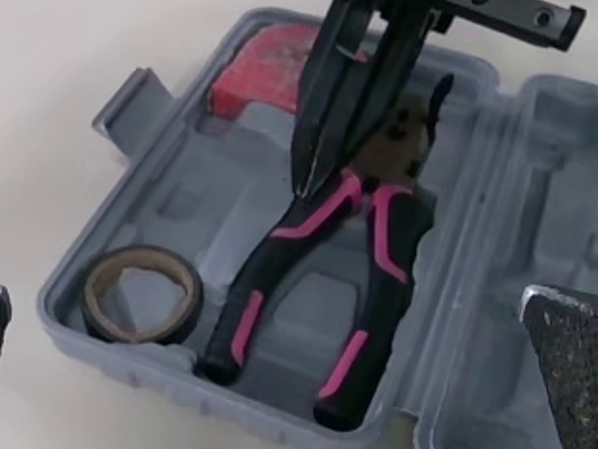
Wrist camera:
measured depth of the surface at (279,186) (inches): 11.5
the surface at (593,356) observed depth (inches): 3.6
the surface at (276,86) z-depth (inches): 12.7
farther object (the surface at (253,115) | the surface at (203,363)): surface at (253,115)
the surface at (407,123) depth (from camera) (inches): 12.3
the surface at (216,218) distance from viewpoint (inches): 11.1
